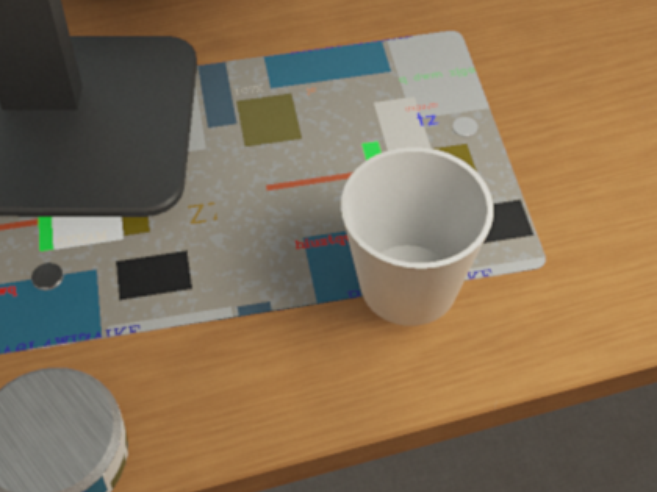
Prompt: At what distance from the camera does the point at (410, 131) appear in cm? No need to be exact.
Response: The distance from the camera to the point at (410, 131) comes out to 81 cm.

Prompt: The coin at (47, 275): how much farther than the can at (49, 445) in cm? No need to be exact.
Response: How much farther the coin at (47, 275) is than the can at (49, 445) from the camera: 10 cm.

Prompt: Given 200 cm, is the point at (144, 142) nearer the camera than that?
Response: yes

